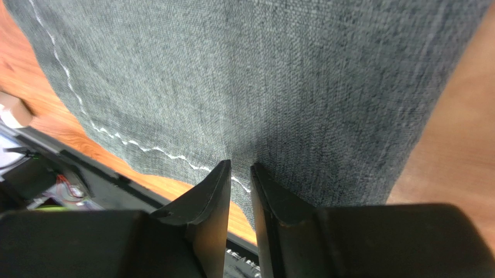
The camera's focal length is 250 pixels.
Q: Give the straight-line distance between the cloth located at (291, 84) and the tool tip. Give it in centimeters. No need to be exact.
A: 6 centimeters
